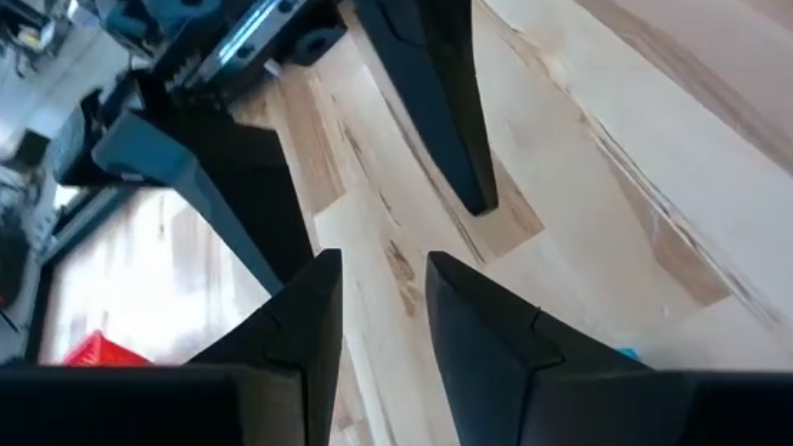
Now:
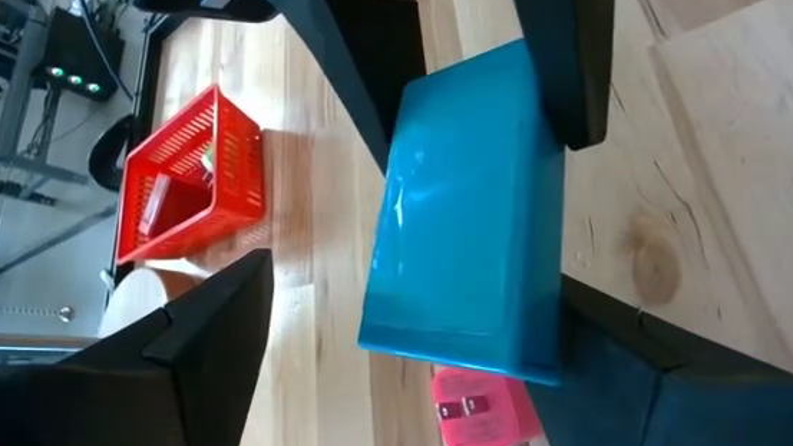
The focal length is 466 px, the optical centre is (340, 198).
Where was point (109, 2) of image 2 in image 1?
[15, 206]
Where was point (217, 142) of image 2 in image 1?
hidden
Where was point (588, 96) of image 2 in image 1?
moved
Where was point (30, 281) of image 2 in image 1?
out of view
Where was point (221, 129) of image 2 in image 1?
hidden
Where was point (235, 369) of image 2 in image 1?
on the gripper
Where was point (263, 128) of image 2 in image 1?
[154, 362]
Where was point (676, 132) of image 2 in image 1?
hidden
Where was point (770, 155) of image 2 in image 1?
hidden
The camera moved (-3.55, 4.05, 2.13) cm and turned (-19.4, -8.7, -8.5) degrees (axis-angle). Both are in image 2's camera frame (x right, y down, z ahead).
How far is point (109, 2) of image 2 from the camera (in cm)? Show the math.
In image 1: (15, 206)
Lens distortion: small
Without the rotation = (15, 206) rotated by (19.4, 8.7, 8.5) degrees = (107, 6)
Shift in y = 6 - 2 = 4 px, too small to triangulate
Estimated depth: about 344.7 cm
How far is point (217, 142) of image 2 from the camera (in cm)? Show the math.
In image 1: hidden, so can't triangulate
Estimated depth: about 35.1 cm
